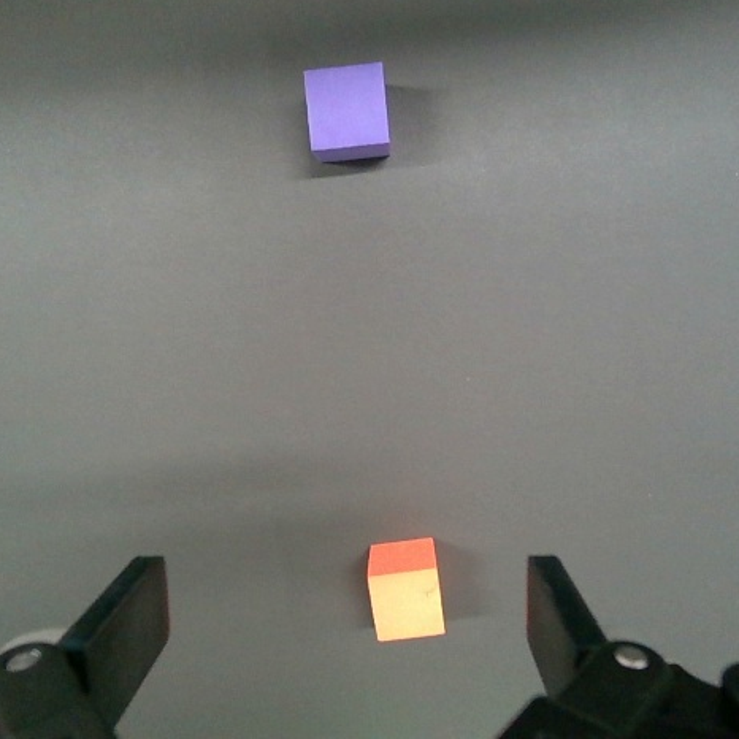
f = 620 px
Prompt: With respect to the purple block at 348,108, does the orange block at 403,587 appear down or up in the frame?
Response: down

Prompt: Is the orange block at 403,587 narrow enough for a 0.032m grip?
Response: Nope

